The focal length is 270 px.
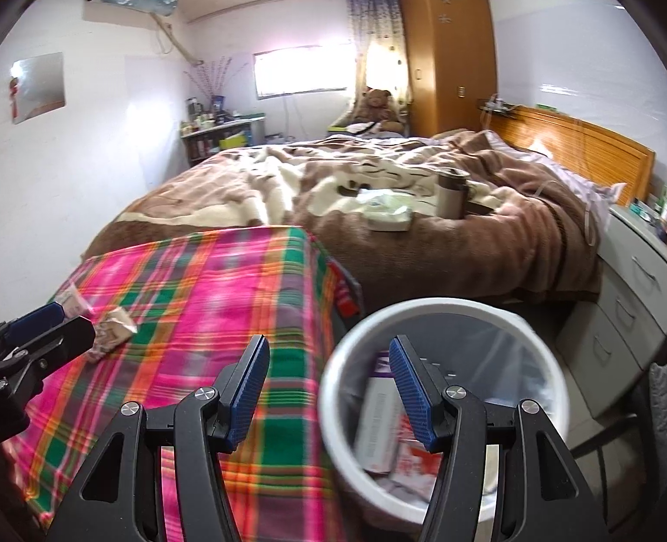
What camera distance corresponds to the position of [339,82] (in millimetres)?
2105

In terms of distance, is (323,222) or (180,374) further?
(323,222)

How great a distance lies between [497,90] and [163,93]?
269.0 centimetres

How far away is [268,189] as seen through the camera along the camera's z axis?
755mm

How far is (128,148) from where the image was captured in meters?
1.29

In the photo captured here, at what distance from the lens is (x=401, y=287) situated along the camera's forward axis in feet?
1.78

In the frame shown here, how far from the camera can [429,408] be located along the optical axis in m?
0.07

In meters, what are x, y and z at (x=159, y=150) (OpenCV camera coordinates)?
(-1.381, -0.976, 1.647)

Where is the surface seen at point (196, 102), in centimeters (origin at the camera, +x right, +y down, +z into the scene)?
(-132.8, -166.3, 197.6)

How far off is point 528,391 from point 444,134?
6.126ft

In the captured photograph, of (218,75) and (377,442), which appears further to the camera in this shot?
(218,75)

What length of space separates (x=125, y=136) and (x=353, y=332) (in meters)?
2.00

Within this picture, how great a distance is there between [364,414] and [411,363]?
192mm

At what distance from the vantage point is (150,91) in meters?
1.36

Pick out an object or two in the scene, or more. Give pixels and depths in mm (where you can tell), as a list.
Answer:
- wrapper [112, 332]: 240 mm
- white trash bin [333, 403]: 197 mm
- purple-and-white box [379, 417]: 237 mm
- carton [70, 301]

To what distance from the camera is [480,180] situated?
0.90m

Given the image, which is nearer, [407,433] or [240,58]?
[407,433]

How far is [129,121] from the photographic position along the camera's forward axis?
4.041 ft
